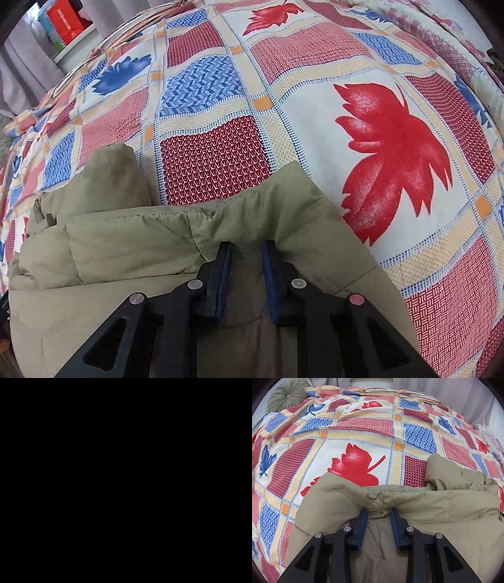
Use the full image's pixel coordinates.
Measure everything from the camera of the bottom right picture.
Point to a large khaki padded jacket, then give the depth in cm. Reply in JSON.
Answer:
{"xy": [417, 504], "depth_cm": 10.4}

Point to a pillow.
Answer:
(362, 390)

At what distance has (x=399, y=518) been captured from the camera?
0.09 meters

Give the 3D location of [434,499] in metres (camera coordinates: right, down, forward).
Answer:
(0.066, 0.016, 0.103)

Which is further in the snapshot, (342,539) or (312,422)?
(312,422)

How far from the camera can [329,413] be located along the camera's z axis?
0.20 m

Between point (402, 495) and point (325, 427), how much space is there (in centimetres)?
22.0

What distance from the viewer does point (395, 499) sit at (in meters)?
0.11

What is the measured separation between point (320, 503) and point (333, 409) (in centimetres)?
28.3

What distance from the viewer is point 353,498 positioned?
0.349 ft

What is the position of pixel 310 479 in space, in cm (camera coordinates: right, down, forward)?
(-12.1, -1.1, 14.1)

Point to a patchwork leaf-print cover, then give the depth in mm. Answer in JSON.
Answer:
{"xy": [354, 441], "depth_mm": 179}

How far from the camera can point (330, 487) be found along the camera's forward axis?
10.0 centimetres

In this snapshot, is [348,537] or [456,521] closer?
[348,537]

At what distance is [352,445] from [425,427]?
0.22 m

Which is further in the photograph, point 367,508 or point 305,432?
point 305,432

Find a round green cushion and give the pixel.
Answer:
[288, 395]

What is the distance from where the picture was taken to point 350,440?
0.18 m

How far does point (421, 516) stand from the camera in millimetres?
101

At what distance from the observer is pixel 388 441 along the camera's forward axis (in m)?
0.19

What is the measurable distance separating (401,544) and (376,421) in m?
0.26
